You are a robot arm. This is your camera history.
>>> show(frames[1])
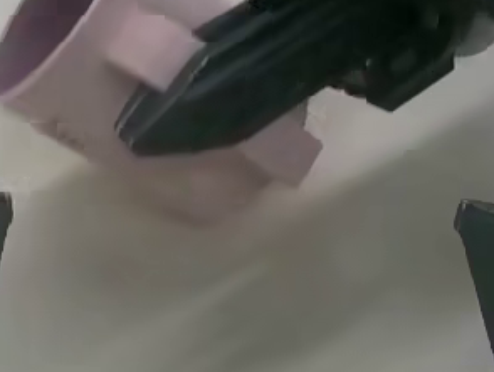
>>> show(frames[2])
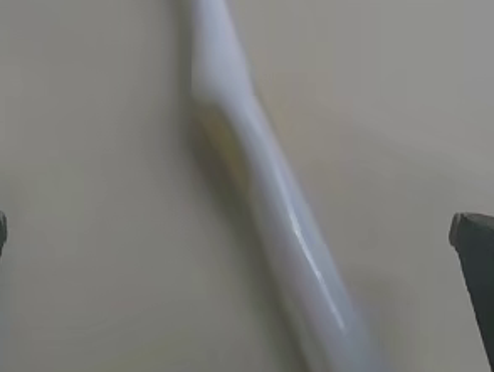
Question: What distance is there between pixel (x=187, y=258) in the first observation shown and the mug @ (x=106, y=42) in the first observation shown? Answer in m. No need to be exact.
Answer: around 0.11 m

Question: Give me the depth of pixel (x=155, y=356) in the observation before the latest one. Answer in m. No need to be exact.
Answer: around 0.24 m

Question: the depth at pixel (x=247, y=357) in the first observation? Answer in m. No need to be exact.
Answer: around 0.23 m

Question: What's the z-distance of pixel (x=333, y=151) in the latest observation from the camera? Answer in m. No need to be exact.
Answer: around 0.12 m

